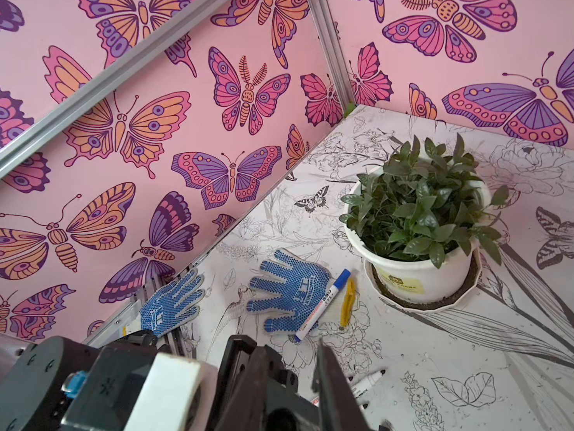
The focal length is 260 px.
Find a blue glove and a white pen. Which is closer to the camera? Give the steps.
Blue glove: pixel (296, 280), depth ≈ 50.2 cm
White pen: pixel (338, 284), depth ≈ 44.4 cm
Comparison: 44.4 < 50.2
Closer to the camera: white pen
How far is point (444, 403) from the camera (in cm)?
31.5
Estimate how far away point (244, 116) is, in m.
0.67
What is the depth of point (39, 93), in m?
0.46
